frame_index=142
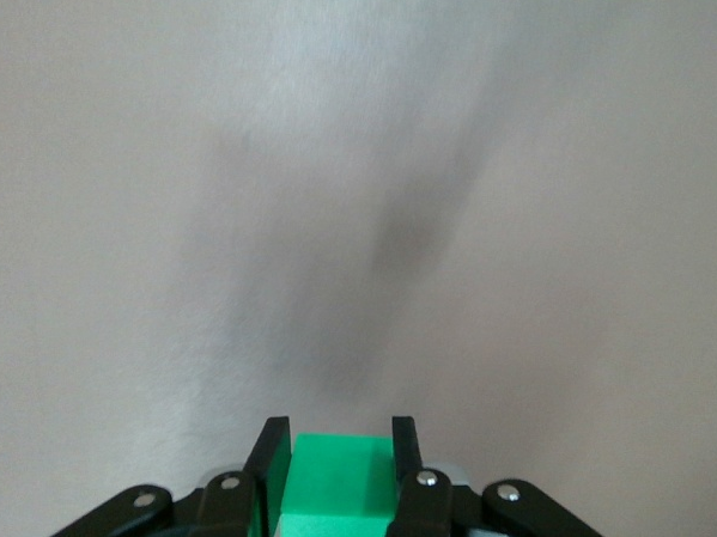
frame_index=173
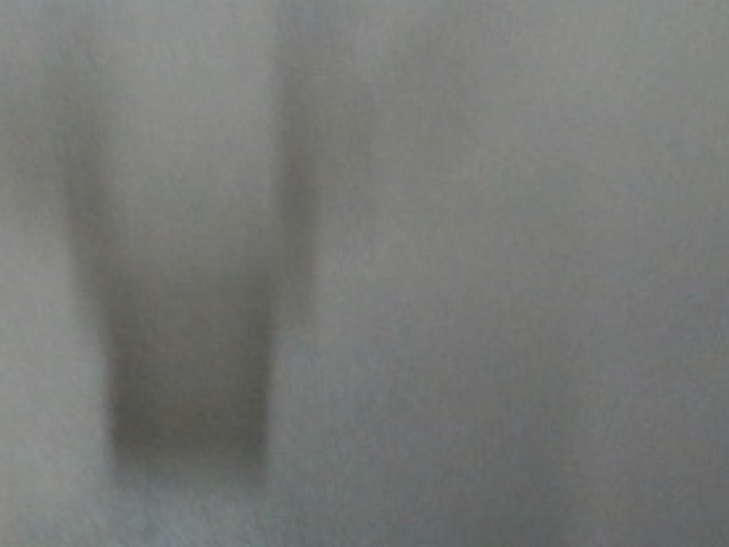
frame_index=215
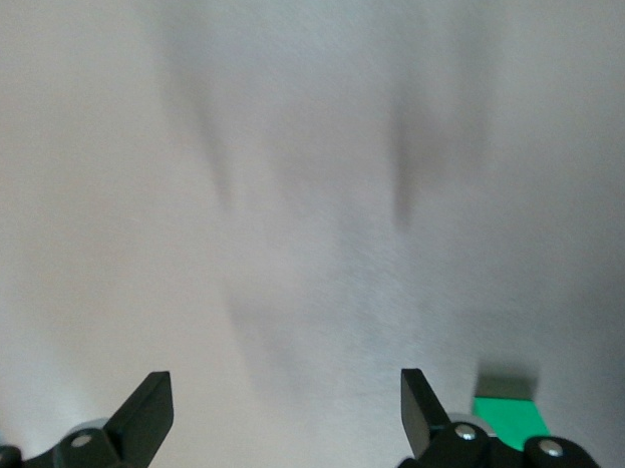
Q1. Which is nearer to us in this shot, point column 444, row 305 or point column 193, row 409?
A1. point column 444, row 305

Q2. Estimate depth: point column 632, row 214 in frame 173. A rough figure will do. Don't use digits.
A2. nine inches

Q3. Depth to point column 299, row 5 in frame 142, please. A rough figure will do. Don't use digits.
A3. nine inches

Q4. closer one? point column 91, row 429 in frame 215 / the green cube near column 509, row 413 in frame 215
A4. point column 91, row 429 in frame 215

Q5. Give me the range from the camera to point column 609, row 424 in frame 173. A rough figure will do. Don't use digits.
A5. ten inches

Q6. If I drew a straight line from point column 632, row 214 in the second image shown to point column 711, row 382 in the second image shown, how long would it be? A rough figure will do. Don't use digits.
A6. two inches

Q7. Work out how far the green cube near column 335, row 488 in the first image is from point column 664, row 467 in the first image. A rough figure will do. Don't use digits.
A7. twelve inches

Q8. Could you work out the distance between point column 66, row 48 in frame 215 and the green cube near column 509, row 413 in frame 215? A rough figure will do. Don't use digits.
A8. twelve inches

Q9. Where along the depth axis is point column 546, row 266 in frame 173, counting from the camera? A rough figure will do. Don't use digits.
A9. nine inches

